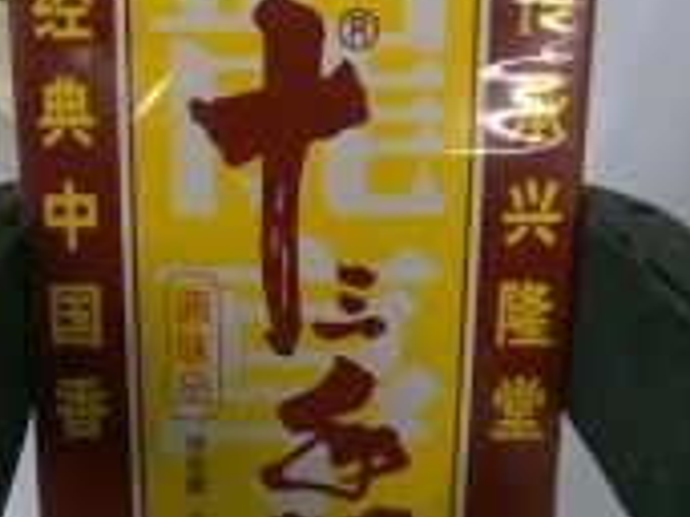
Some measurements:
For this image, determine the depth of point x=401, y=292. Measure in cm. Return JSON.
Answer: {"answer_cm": 8.7}
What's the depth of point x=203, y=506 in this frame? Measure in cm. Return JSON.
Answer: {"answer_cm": 8.9}
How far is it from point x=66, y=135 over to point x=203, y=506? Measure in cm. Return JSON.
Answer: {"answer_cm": 4.0}
